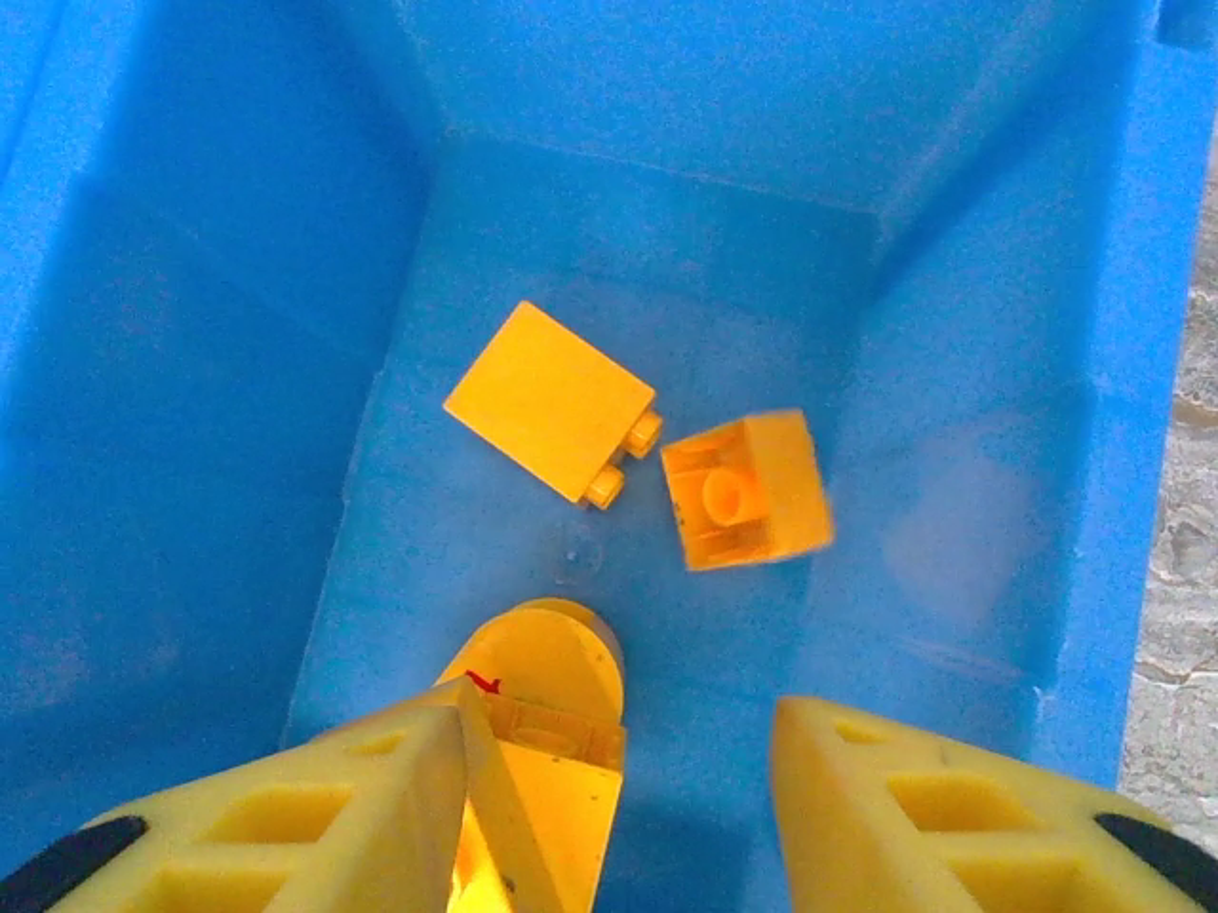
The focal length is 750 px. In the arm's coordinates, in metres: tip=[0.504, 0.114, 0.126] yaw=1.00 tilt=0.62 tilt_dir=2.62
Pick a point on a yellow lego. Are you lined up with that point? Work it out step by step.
Yellow lego: at (543, 687)
Spot straight below the gripper: (631, 678)
Offset right in the image ≈ -0.019 m
Offset up in the image ≈ -0.002 m
Image right, in the arm's axes = (cos(yaw), sin(yaw)) = (cos(1.00), sin(1.00)) = (0.540, 0.841)
Image up, in the arm's axes = (-sin(yaw), cos(yaw)) = (-0.841, 0.540)
Move = offset right × image right + offset up × image up = -0.019 × (0.540, 0.841) + (-0.002) × (-0.841, 0.540) = (-0.009, -0.017) m
Goal = tip + move = (0.504, 0.114) + (-0.009, -0.017) = (0.495, 0.097) m
Distance to move = √((-0.009)² + (-0.017)²) = 0.019 m
Lined up (within 0.02 m)? 0.019 < 0.02, so yes
